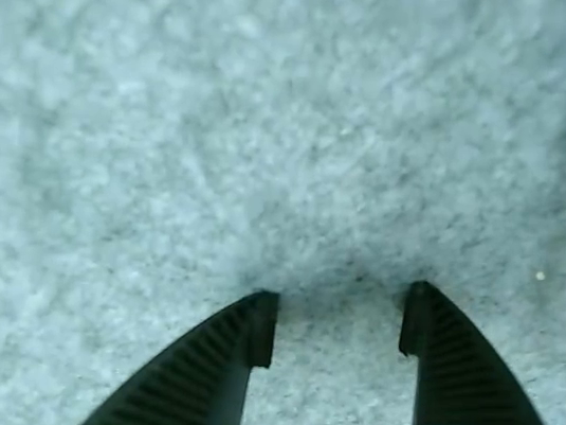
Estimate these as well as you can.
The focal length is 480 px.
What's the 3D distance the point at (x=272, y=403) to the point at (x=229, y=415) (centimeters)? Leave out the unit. 5.7
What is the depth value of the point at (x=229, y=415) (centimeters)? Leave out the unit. 9.3
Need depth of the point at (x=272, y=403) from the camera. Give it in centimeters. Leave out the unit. 14.6
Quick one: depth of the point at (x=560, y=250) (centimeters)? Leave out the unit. 11.2
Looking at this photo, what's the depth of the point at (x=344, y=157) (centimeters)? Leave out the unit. 8.9
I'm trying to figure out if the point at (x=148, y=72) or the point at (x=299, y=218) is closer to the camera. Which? point at (x=148, y=72)
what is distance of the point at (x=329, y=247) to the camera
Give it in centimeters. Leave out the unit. 10.4
